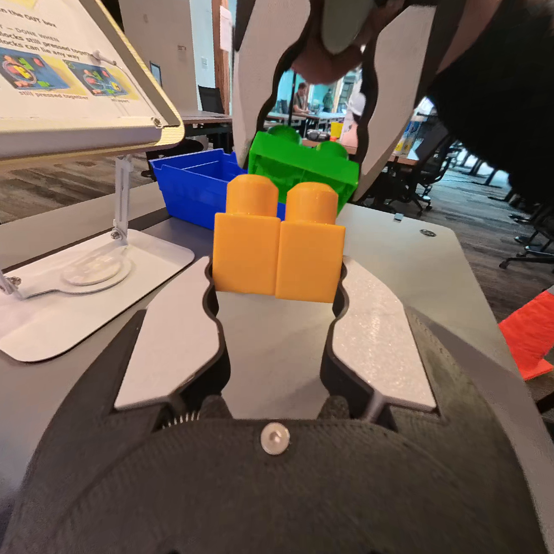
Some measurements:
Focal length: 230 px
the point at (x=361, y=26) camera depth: 5 inches
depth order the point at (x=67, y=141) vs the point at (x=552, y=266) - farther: the point at (x=552, y=266)
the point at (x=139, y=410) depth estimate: 2 inches
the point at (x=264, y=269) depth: 4 inches
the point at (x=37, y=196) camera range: 86 inches
